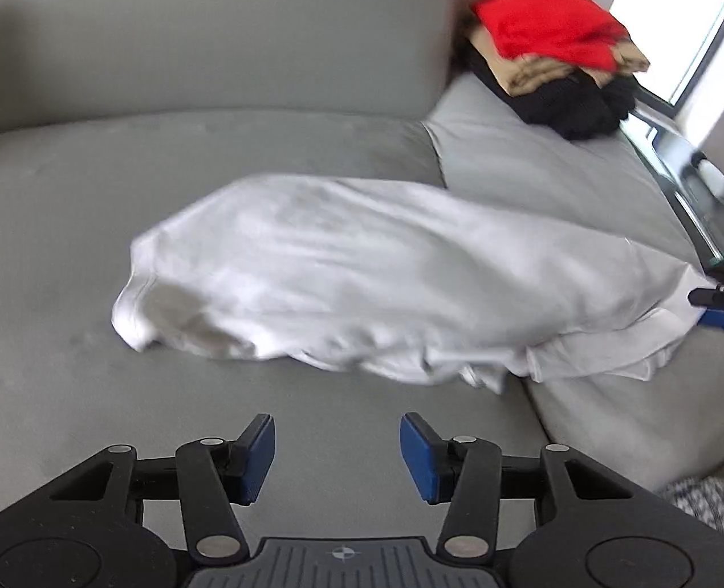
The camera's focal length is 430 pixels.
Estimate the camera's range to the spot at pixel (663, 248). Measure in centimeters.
approximately 35.6 centimeters
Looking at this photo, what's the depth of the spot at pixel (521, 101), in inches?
approximately 18.1 inches
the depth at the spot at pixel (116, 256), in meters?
approximately 0.292 meters
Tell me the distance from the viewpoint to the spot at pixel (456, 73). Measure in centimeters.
approximately 53.6 centimeters
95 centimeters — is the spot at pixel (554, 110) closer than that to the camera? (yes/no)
yes
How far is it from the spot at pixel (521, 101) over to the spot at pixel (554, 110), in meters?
approximately 0.043 meters
